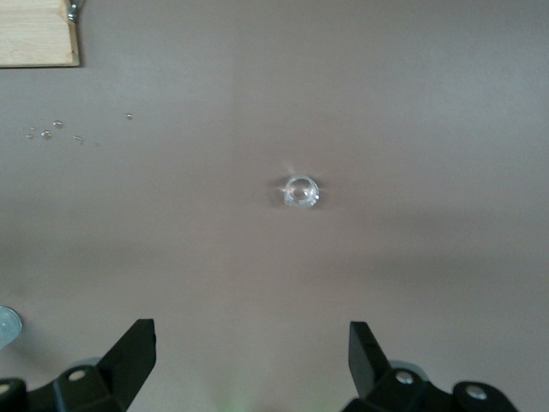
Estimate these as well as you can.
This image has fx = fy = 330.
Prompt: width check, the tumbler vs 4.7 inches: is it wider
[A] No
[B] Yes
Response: [A] No

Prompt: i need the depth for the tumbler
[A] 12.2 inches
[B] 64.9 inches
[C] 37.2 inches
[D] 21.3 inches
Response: [D] 21.3 inches

